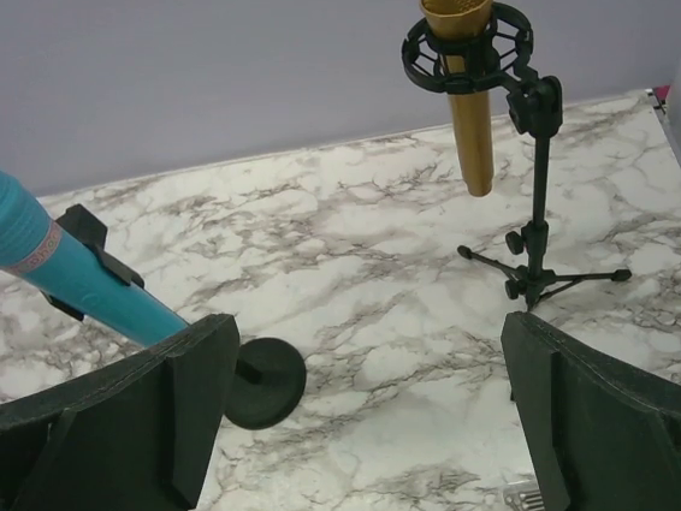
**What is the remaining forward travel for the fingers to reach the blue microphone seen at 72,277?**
Approximately 3.4 inches

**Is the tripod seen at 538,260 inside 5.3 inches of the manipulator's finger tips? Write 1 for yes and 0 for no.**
0

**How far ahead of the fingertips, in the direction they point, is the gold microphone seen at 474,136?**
Approximately 10.2 inches

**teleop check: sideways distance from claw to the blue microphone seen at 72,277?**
Left: 6.8 inches

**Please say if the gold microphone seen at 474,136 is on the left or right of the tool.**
Right

